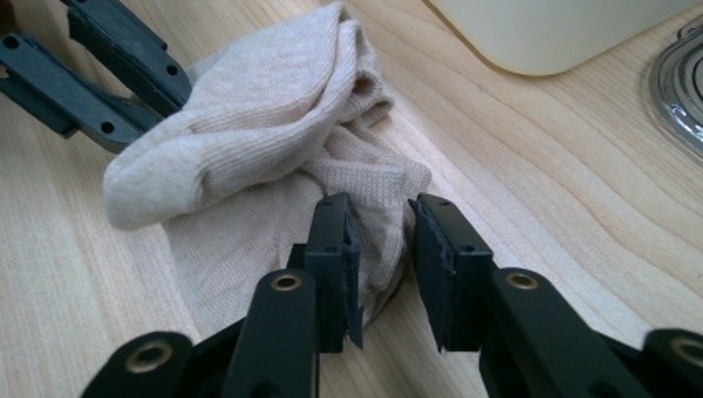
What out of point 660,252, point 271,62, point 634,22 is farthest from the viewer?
point 634,22

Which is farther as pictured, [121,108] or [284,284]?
[121,108]

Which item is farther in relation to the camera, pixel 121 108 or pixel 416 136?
pixel 416 136

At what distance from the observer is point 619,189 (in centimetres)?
12.2

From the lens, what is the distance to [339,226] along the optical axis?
0.257 ft

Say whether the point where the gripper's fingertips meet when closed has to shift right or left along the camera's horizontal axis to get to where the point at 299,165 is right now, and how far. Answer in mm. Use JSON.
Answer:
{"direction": "left", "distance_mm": 23}

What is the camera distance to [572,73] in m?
0.143

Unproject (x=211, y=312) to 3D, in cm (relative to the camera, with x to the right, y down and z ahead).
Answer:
(-3.6, 2.9, 9.2)

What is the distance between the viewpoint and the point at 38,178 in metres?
0.127

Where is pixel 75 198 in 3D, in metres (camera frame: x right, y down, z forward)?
(-0.095, 0.000, 0.124)

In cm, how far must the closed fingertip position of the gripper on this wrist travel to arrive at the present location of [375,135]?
2.9

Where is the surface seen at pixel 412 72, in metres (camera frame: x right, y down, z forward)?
(0.025, -0.051, 0.145)

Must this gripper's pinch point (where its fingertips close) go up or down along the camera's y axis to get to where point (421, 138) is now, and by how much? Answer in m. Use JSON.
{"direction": "up", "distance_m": 0.029}

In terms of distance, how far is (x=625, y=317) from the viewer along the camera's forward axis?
0.105 meters

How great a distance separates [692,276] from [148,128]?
0.172 m

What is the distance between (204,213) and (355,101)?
0.055 meters

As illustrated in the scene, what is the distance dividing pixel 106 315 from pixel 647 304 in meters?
0.162

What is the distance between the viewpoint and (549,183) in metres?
0.124

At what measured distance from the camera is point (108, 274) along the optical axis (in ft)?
0.369

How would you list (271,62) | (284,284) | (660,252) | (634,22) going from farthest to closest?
1. (634,22)
2. (660,252)
3. (271,62)
4. (284,284)

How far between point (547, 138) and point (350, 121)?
0.073 metres

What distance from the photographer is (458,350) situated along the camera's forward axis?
7.3 centimetres

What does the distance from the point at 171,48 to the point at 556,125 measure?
6.22 inches

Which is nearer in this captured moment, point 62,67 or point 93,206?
point 62,67

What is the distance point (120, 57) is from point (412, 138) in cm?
9.6

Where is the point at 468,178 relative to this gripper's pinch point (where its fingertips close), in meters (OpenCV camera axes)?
(0.032, -0.014, 0.013)

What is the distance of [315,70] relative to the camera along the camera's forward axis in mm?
92
